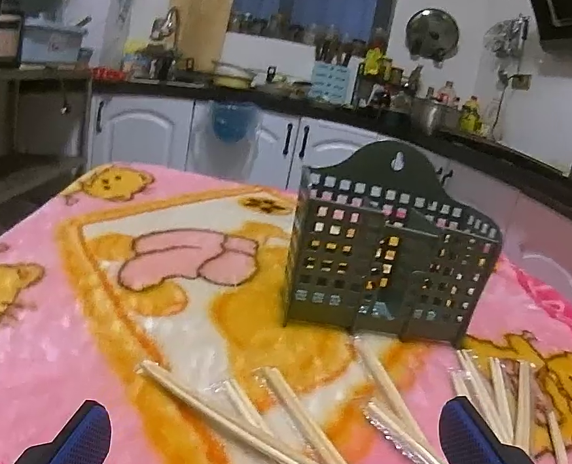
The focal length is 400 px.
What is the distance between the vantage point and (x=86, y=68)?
1.442m

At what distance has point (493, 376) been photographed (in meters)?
0.306

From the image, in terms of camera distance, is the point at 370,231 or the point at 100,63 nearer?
the point at 370,231

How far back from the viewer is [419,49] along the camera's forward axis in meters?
1.954

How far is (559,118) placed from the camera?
1.324 meters

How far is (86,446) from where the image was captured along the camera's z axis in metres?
0.083

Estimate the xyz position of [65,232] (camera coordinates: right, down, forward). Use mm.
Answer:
(-254, -7, 418)

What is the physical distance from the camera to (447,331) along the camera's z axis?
1.133 feet

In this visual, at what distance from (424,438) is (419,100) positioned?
5.318 ft

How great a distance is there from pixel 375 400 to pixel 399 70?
2018 mm

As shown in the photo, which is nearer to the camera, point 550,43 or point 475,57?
point 550,43

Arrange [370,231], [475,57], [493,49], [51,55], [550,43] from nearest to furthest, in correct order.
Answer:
1. [370,231]
2. [51,55]
3. [550,43]
4. [493,49]
5. [475,57]

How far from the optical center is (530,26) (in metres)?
1.518

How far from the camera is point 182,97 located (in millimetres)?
1475

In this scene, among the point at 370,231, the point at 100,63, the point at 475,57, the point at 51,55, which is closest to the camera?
the point at 370,231

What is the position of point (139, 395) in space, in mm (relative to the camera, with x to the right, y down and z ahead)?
(-88, 96, 216)

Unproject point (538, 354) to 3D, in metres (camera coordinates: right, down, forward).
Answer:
(0.279, 0.122, 0.365)

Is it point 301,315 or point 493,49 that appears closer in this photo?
point 301,315

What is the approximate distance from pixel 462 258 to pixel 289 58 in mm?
1885

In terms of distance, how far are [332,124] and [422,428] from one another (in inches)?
56.29

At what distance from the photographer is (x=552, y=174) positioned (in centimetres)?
112.2

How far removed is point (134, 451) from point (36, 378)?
0.087 m

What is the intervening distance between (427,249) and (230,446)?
0.215 meters
